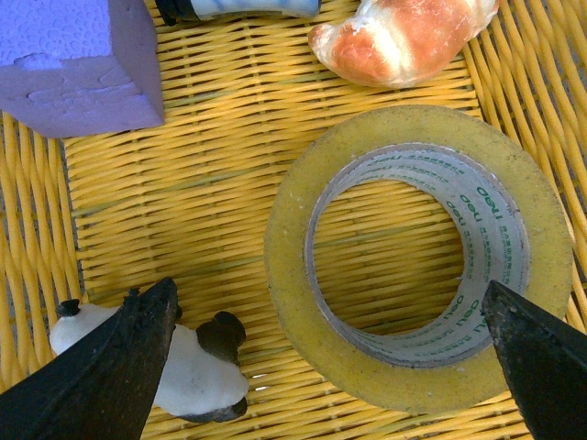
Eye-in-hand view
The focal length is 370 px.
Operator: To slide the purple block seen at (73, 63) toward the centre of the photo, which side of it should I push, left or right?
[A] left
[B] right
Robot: A
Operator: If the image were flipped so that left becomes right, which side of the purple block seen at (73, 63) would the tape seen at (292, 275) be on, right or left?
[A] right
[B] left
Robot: B
